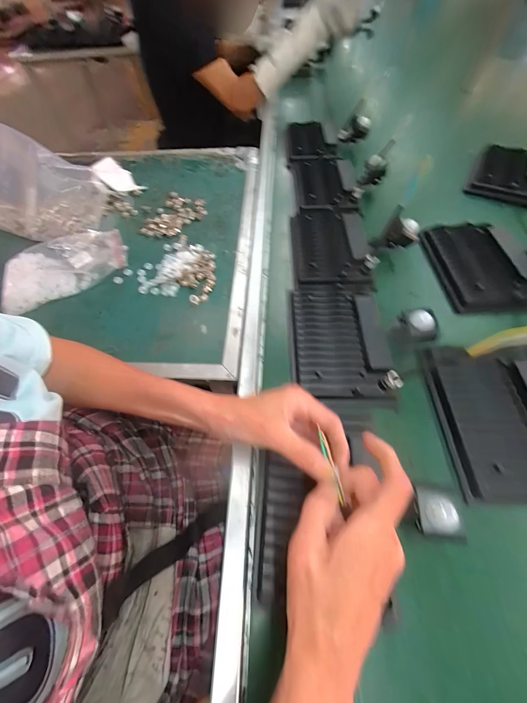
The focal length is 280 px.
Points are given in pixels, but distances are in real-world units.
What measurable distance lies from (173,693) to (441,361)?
0.476 m

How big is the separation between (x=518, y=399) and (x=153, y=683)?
0.501 meters

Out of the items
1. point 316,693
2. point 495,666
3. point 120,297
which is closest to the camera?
point 316,693

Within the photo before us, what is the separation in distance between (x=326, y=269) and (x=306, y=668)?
41.5 cm

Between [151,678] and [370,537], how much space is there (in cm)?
31.6

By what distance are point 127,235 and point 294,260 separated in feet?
1.050

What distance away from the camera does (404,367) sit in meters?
0.369

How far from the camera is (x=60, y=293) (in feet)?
1.387

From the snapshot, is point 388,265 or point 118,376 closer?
point 118,376

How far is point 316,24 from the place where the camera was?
2.083 ft

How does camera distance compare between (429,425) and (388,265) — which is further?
(388,265)

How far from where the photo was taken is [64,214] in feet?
1.659

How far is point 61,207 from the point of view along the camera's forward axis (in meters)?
0.507

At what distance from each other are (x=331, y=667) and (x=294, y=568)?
0.050 meters

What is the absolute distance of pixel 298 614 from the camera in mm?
190

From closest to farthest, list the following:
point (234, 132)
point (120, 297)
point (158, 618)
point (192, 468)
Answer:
point (158, 618) → point (120, 297) → point (192, 468) → point (234, 132)

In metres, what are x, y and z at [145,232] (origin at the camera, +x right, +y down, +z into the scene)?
(-0.224, -0.230, 0.505)

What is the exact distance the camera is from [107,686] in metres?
0.289

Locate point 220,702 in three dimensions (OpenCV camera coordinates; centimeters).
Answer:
(-4.2, 32.0, 29.6)

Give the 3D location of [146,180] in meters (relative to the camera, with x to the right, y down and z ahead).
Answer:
(-0.266, -0.392, 0.594)

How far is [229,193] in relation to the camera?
22.33 inches

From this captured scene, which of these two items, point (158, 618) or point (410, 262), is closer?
point (158, 618)

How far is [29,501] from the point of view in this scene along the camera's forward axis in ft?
0.626
